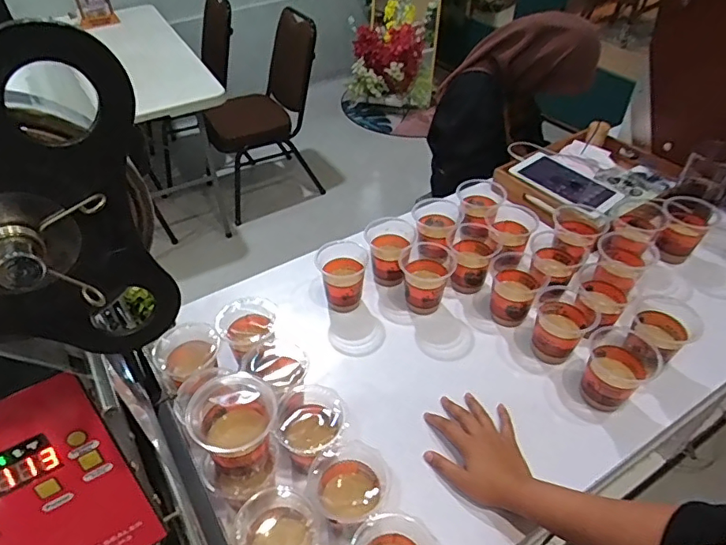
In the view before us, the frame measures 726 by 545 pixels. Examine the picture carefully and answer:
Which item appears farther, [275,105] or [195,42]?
[195,42]

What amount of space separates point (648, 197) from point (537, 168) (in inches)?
8.61

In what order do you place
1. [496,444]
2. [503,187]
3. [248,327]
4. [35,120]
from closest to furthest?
[35,120] → [496,444] → [248,327] → [503,187]

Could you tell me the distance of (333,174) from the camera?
2.709 m

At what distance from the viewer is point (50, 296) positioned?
0.235 m

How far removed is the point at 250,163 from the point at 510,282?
2.041 meters

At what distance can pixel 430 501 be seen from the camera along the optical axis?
0.654 meters

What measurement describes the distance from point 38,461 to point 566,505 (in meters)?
0.518

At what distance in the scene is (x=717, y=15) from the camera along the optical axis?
858 millimetres

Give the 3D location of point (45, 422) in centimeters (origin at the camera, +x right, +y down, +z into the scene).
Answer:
(-19.2, 9.1, 30.1)

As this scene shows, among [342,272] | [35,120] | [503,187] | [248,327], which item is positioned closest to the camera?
[35,120]

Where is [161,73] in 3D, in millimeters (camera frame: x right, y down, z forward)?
(-819, -808, 2035)

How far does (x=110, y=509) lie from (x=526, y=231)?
2.527ft

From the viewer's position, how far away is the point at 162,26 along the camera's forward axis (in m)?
2.272

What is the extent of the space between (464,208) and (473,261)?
128 mm

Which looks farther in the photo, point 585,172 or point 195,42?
point 195,42

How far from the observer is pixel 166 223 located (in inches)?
89.88

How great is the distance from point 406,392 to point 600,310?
0.313m

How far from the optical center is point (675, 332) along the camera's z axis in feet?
2.573

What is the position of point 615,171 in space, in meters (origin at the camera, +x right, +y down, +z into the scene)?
(0.534, -0.214, 1.108)

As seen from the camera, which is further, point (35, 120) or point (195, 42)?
point (195, 42)

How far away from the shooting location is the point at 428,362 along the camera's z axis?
80.6cm

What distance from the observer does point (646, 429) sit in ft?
2.405
